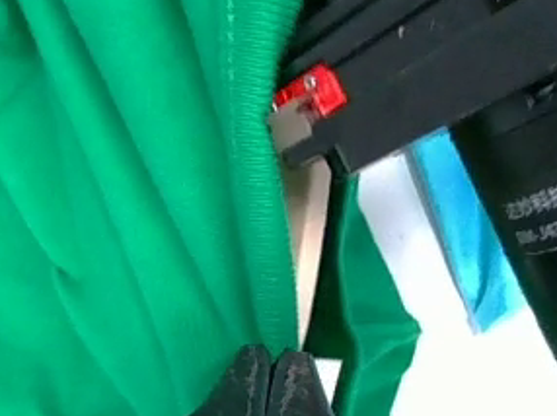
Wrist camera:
the spot at x=376, y=177 → the spot at x=437, y=39 length (cm):
22.8
closer to camera (the spot at x=454, y=399 vs the spot at x=26, y=144):
spot at x=26, y=144
the spot at x=376, y=177 depth (from camera) (cm):
34.5
sensor-to-spot at x=485, y=82 distance (cm):
11.1
the spot at x=437, y=39 distance to camera (cm):
11.9
distance from the spot at x=513, y=214 to the spot at x=26, y=144 (cm):
16.6
the spot at x=308, y=397 to the spot at x=485, y=82 dist (cm):
5.3
camera range to the spot at x=308, y=397 (cm):
11.2
